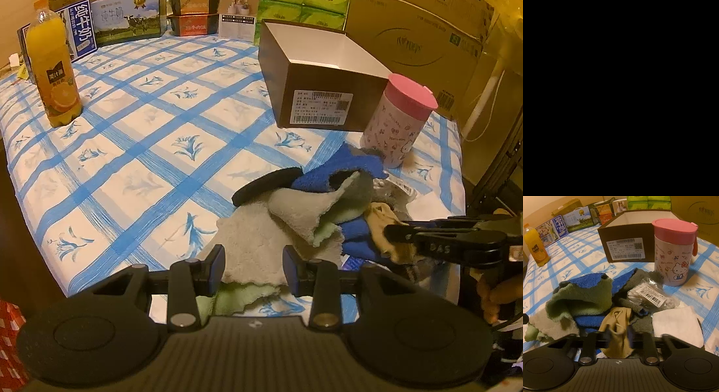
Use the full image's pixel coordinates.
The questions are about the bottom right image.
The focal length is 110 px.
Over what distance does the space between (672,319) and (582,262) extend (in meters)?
0.356

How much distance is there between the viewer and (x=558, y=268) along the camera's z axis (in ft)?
1.354

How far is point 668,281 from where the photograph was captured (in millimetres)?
240

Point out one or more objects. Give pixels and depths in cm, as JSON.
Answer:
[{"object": "open box", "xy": [626, 241], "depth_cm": 27.8}, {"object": "tan stocking", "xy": [617, 322], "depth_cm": 15.1}]

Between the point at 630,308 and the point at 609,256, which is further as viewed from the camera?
the point at 609,256

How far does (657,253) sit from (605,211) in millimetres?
757

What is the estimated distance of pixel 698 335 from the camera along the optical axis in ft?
0.419

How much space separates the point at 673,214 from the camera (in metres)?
0.371

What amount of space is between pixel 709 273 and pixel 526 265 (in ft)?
10.531

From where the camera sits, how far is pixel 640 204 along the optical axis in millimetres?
496

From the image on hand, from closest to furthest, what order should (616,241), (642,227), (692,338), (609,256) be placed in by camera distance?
(692,338) → (642,227) → (616,241) → (609,256)

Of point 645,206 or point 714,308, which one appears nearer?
point 714,308

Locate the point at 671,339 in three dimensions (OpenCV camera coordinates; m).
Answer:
(0.041, 0.036, 0.079)

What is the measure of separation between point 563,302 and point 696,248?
297 mm

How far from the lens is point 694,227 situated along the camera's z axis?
153 mm

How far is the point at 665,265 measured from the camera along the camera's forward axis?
0.215 meters

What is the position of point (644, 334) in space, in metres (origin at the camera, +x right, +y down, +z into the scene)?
(0.021, 0.035, 0.091)

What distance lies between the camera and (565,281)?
16.0 cm
